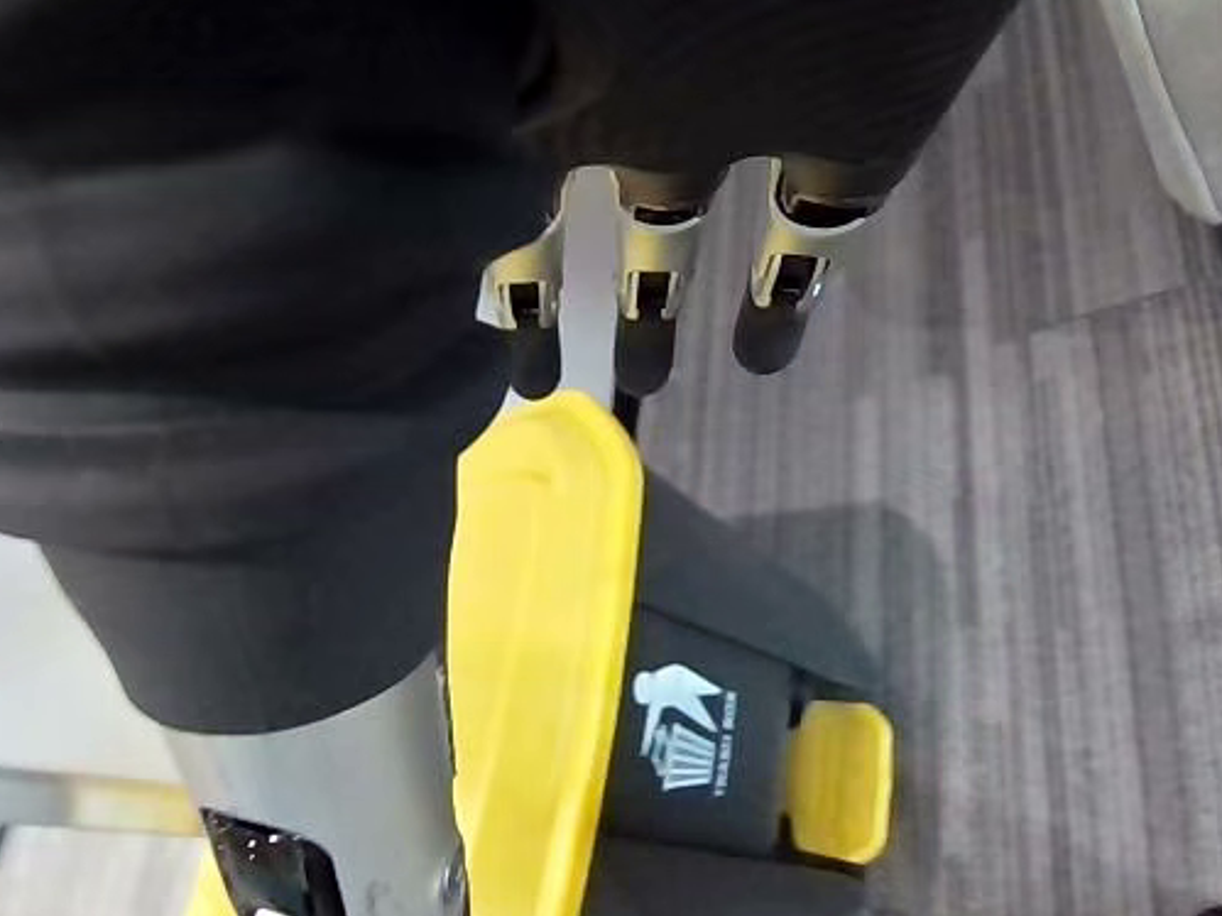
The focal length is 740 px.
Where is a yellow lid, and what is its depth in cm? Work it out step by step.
Location: (841, 750)
Edge pixels: (835, 857), (846, 703)
Apparent size = √((846 - 835)² + (857 - 703)²) = 154 px
Real size ≈ 12.0 cm
Depth = focal length × real size / apparent size = 740 × 12.0 / 154 = 57.7 cm
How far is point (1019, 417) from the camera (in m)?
0.63
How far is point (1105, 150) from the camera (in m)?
0.65
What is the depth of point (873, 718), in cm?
60.0
